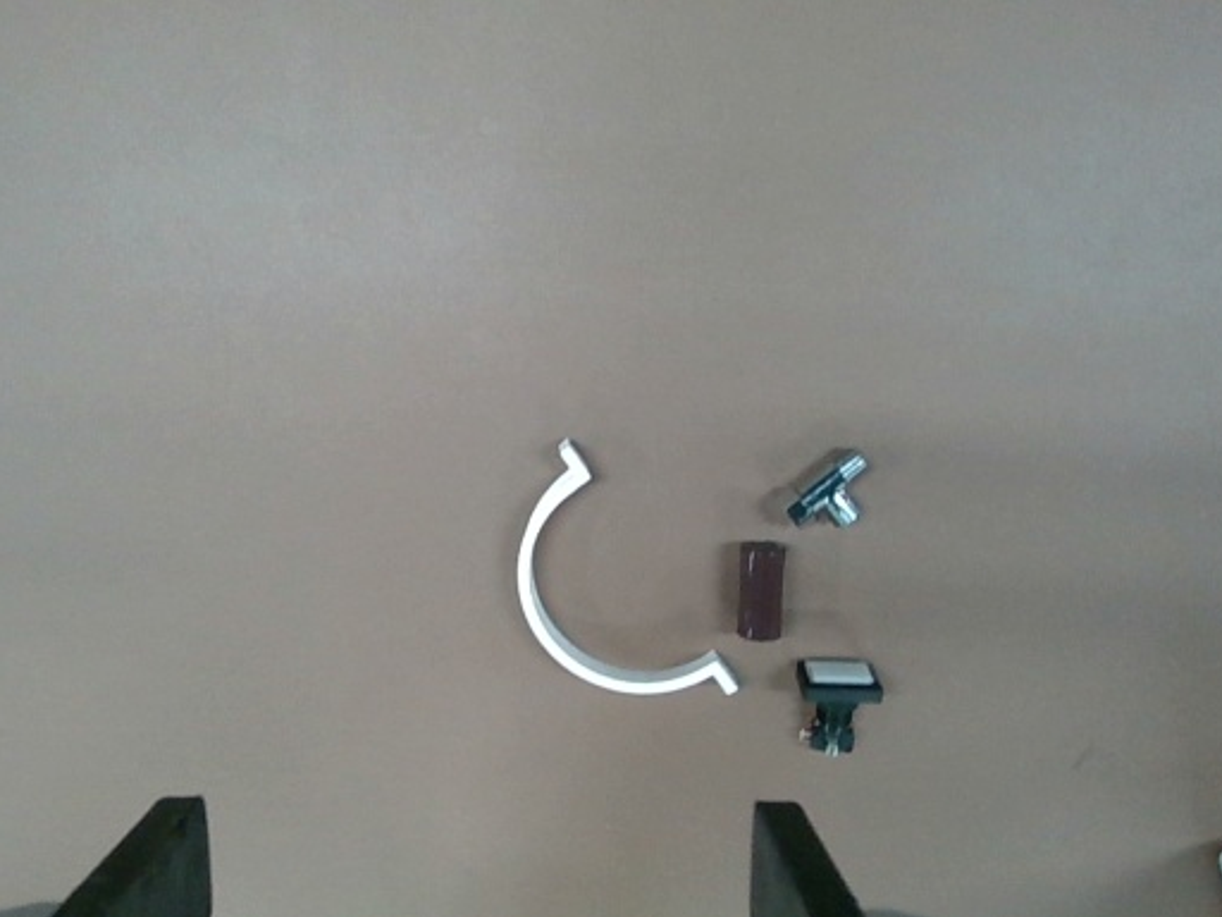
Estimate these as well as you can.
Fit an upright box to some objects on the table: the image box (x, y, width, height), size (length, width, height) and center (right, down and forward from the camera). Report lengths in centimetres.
black clamp: [797, 659, 86, 98]; [6.2, 4.9, 3.0]; [14.8, 16.6, 62.0] cm
white curved plastic part: [518, 439, 219, 256]; [19.6, 9.3, 2.0]; [-0.8, 9.4, 61.5] cm

